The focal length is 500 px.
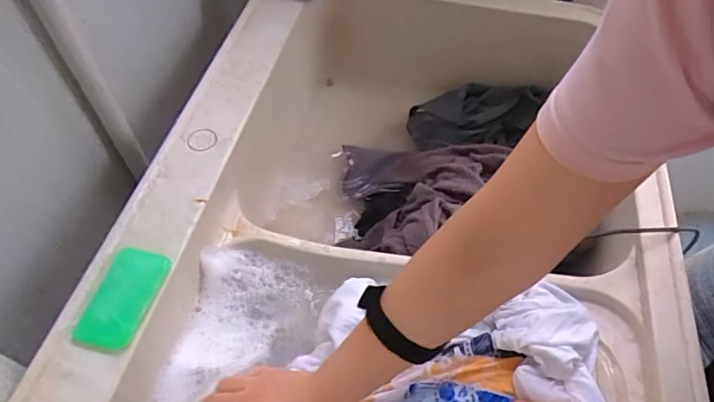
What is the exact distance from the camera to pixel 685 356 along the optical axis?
0.454 metres

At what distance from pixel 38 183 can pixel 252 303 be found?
0.287 m

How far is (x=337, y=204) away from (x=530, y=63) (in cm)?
42.5

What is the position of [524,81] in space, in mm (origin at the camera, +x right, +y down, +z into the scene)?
(305, -217, 878)

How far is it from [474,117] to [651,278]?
1.378ft

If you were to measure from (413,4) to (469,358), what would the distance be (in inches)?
22.18

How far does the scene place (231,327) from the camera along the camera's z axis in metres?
0.567

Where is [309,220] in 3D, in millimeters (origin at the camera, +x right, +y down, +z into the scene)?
(-69, 29, 751)

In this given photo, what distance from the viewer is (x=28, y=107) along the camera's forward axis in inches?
21.85

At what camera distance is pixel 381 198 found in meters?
0.754

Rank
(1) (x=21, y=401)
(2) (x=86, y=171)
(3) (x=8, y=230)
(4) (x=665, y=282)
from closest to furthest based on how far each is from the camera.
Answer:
(1) (x=21, y=401) → (4) (x=665, y=282) → (3) (x=8, y=230) → (2) (x=86, y=171)

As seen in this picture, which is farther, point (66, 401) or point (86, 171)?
point (86, 171)

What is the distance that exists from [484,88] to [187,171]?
52.9 cm

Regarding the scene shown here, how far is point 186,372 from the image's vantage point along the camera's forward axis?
52.7cm

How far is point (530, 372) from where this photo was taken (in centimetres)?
48.3

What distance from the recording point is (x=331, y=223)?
2.452ft

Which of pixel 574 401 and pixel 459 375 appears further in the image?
pixel 459 375

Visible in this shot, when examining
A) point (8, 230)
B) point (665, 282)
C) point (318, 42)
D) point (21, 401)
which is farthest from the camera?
point (318, 42)

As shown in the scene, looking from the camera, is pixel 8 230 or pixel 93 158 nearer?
pixel 8 230

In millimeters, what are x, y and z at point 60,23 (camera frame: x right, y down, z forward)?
(-313, -188, 549)

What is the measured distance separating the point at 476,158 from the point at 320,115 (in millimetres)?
315

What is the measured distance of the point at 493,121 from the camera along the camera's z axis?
836 millimetres

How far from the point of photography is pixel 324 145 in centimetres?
86.9
